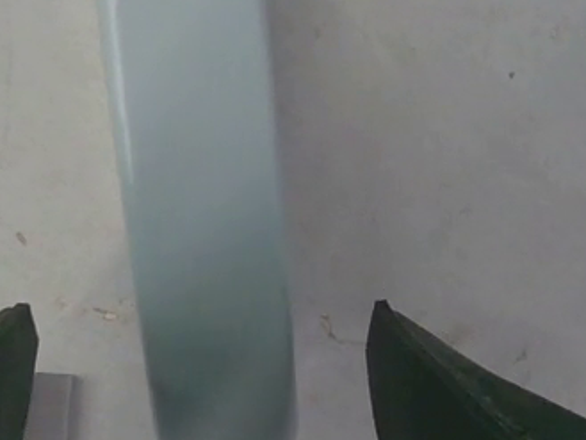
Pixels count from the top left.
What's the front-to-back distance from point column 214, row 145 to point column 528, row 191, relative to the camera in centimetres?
Roughly 6.8 cm
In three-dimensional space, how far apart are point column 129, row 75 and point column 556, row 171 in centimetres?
Roughly 11.6 cm
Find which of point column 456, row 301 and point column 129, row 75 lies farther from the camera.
Point column 456, row 301
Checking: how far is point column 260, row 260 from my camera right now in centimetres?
Roughly 13.4 cm
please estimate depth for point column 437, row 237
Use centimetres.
Roughly 19.7 cm
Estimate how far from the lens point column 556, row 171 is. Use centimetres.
Roughly 19.5 cm
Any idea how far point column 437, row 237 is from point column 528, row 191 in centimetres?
Roughly 2.4 cm
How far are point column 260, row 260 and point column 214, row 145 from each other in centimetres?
Roughly 2.2 cm
